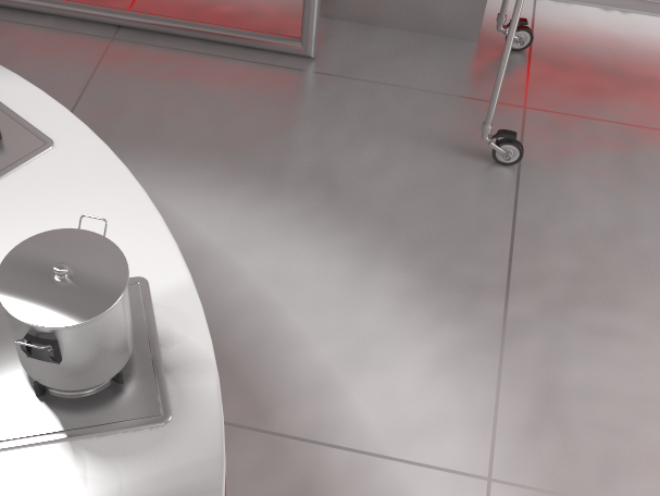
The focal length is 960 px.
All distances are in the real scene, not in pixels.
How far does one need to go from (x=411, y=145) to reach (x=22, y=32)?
1494 mm

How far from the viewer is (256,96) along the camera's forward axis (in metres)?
3.37

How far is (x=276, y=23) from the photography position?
367cm

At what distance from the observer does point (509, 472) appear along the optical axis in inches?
96.0

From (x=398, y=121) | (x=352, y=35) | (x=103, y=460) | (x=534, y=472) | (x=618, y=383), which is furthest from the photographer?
(x=352, y=35)

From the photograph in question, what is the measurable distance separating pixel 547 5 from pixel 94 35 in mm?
1745

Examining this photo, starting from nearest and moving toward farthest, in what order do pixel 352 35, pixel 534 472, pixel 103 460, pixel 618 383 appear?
pixel 103 460
pixel 534 472
pixel 618 383
pixel 352 35

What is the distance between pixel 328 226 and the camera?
2.97 m

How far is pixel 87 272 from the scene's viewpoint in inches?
53.6

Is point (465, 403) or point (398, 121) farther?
point (398, 121)

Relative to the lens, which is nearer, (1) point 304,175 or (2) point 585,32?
(1) point 304,175

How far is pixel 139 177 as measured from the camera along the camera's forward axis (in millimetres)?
3058

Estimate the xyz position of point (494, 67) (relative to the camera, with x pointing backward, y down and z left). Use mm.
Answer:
(-3578, -648, -591)

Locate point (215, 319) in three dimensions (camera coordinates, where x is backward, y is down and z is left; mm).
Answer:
(-2696, 201, 322)

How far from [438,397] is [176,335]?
3.89 ft

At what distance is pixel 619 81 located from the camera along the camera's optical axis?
358 cm

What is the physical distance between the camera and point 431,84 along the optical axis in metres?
3.49

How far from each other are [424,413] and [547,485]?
0.35 metres

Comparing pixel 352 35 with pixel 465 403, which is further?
pixel 352 35

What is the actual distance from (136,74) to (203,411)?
219cm

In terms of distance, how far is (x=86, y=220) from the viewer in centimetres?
171

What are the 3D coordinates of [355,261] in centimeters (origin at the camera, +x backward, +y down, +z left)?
(-288, 4, -7)

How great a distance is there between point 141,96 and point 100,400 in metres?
2.05
